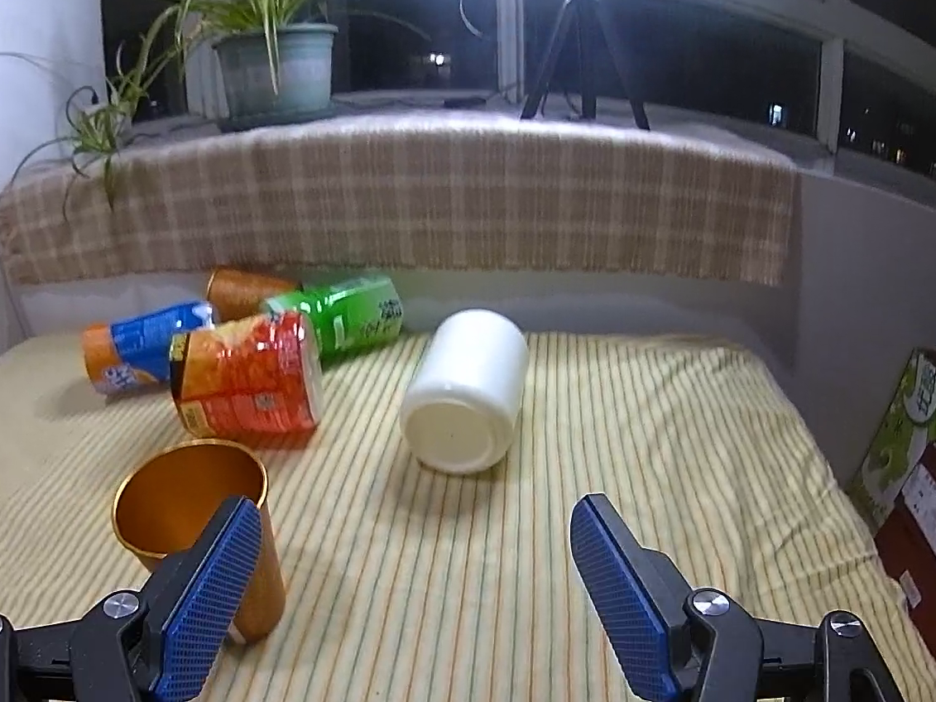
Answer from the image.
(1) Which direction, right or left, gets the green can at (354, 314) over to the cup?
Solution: left
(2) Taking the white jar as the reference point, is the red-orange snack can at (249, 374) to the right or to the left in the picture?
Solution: left
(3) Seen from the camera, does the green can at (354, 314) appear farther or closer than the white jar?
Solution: farther
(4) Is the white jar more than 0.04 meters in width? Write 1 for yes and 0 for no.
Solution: 1
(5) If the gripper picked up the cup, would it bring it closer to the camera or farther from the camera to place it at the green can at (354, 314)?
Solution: farther
